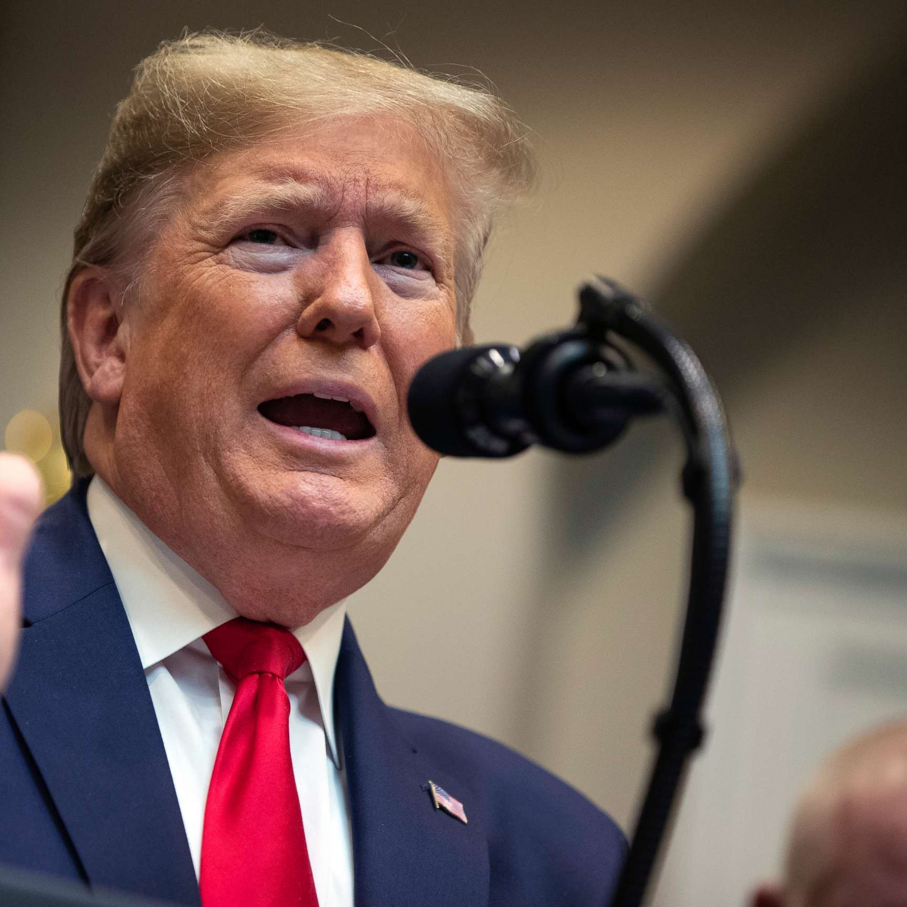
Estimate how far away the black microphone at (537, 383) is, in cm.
244.4
